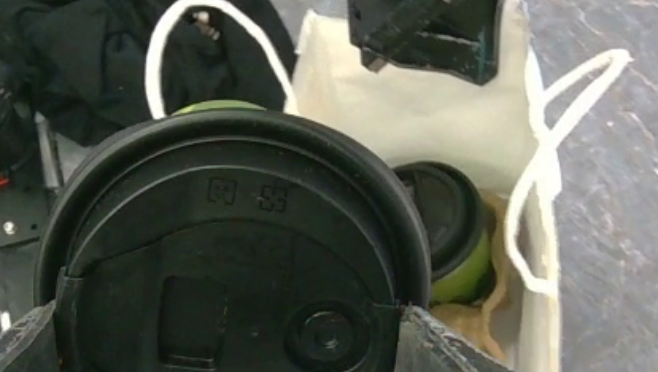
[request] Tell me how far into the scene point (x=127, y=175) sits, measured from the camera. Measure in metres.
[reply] Somewhere near 0.137 m.
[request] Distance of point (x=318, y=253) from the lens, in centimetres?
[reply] Roughly 14.1 cm from the viewpoint.
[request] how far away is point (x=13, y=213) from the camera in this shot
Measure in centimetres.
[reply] The depth is 57.9 cm.
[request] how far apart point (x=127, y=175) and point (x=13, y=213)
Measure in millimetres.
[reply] About 503 mm apart.
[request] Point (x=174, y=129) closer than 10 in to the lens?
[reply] Yes.
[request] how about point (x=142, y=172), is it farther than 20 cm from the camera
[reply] No.
